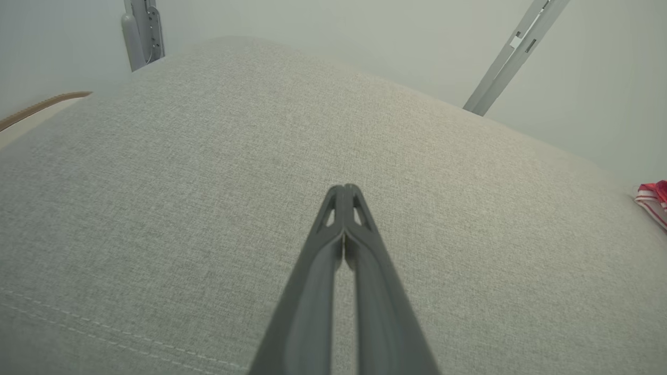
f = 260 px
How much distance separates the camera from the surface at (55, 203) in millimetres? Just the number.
168
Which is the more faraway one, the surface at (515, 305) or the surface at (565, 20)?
surface at (565, 20)
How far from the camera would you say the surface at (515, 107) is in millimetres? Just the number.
748
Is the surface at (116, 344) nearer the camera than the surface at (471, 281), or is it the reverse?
surface at (116, 344)
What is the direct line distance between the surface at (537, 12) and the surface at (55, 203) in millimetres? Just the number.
917
